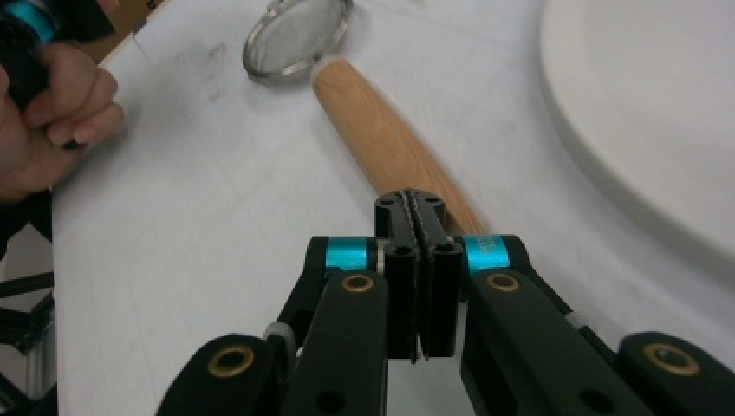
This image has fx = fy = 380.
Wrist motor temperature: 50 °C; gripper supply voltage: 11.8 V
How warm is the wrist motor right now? 50 °C
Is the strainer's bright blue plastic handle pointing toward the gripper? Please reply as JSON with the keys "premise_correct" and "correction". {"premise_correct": false, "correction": "The handle pointing toward the gripper is brown and looks like wood, not bright blue plastic."}
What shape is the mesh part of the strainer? Round, like a shallow bowl
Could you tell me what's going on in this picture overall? A black gripper with teal accents is held over a white surface, with its jaws closed near the end of a strainer's wooden handle. Part of a large, white, rounded object is on the right. At the upper left, a person's hand is holding a black and teal device.
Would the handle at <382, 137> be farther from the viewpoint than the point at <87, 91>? No
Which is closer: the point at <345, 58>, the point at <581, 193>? The point at <581, 193>
